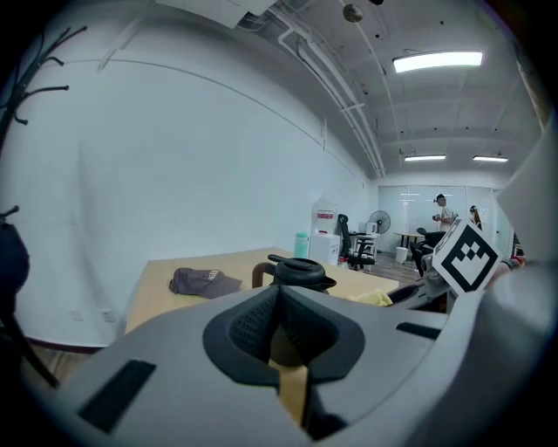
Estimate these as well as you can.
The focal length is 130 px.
Does the surface at <286, 216> or the surface at <345, 264> sit farther from the camera?
(a) the surface at <345, 264> (b) the surface at <286, 216>
Answer: a
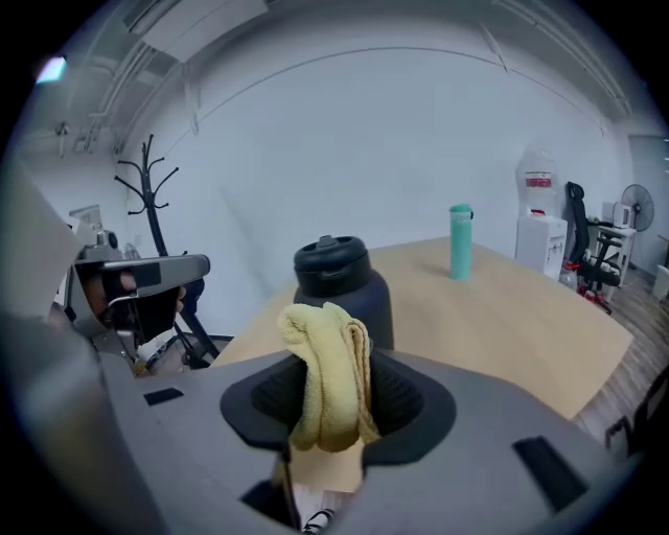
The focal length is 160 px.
Does the surface at <231, 332> or the surface at <310, 146> sit farther from the camera?
(a) the surface at <231, 332> (b) the surface at <310, 146>
Answer: a
